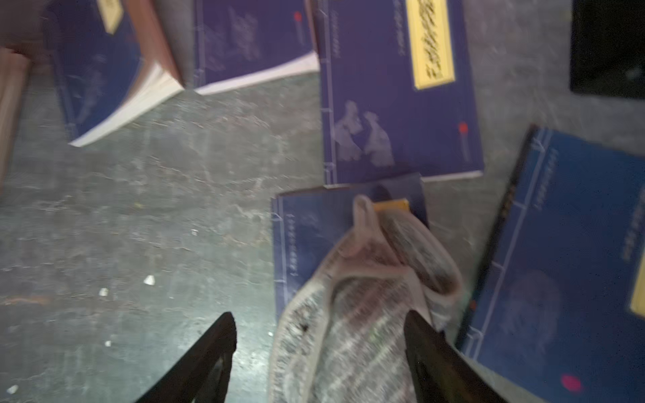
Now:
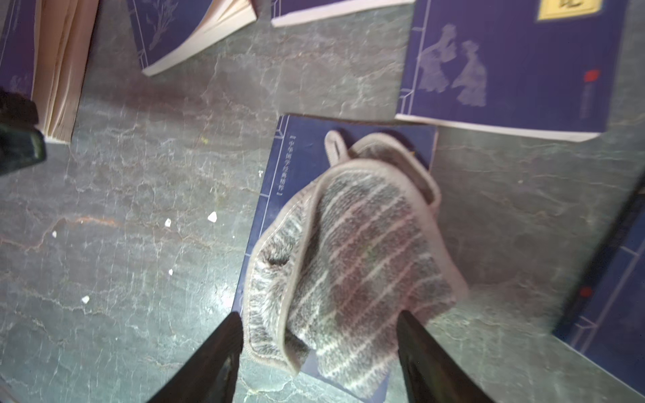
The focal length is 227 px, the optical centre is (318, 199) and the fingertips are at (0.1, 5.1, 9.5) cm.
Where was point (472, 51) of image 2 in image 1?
[373, 121]
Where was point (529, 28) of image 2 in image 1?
[411, 97]
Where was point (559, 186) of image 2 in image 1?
[446, 216]
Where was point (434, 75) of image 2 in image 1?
[348, 146]
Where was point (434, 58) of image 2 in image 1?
[345, 132]
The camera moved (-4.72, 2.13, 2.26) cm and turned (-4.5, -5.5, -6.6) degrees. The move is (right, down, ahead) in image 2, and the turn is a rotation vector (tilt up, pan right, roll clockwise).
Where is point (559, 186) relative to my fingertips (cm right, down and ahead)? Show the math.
In image 1: (446, 216)
Lens distortion: small
With the camera's turn undone = (446, 216) rotated by (4.5, 5.5, 6.6) degrees = (474, 215)
Parallax in x = 474 - 559 = -85 px
Pixels from centre = 474 - 318 = 156 px
Depth = (focal length · move right - pixels from centre · move ahead) / parallax = (227 · (-4.72) - 156 · 2.26) / (-85) = (-1071.44 - 352.56) / (-85) = -1424 / (-85) = 16.8 cm
Right of the camera ≈ 18.0 cm
Down from the camera ≈ -0.9 cm
From the fingertips = (right, down, depth) - fingertips = (18.0, -0.9, 16.8) - (0.1, 5.1, 9.5) = (17.9, -6.0, 7.3) cm
Between the fingers? no
